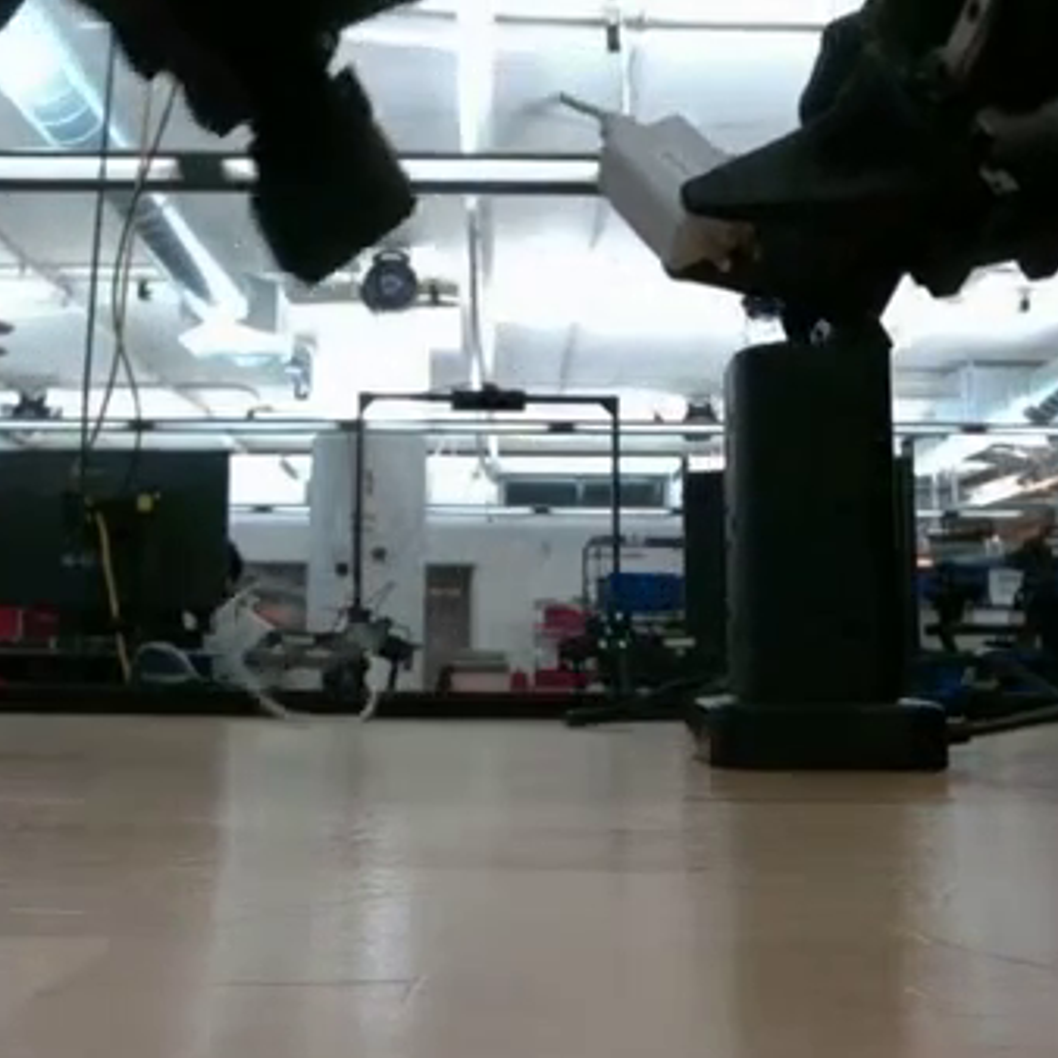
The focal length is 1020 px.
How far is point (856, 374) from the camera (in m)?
0.40
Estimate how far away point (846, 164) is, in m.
0.34
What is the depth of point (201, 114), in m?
0.41
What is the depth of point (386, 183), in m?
0.38
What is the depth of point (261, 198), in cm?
39.6
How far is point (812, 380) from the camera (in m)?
0.43
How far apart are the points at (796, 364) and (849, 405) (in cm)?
3.0
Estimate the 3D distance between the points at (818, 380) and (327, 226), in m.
0.21
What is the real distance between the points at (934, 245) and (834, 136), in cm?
6.1
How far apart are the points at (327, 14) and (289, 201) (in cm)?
6.9
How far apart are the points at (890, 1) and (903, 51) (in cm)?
1.8
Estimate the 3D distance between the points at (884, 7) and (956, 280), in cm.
10.2
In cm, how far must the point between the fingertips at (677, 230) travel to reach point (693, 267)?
1.5
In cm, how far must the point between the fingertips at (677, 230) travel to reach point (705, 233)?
1.6
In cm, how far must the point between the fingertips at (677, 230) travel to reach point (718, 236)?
2.0
